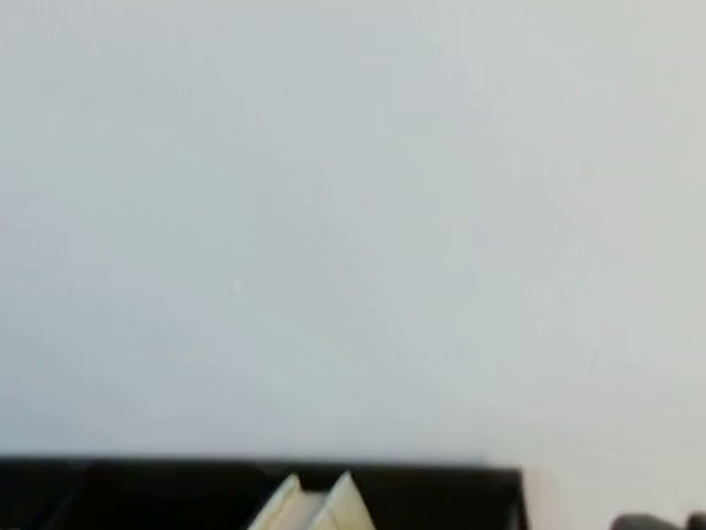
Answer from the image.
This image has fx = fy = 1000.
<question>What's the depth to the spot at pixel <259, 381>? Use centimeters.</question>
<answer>34.7</answer>
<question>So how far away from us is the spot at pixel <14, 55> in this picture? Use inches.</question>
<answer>12.3</answer>
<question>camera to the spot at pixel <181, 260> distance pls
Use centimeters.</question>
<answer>33.0</answer>
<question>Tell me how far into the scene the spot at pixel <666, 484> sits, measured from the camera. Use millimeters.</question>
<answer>328</answer>
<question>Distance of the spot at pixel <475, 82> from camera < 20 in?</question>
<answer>yes</answer>
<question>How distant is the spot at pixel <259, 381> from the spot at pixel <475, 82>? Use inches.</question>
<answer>5.1</answer>
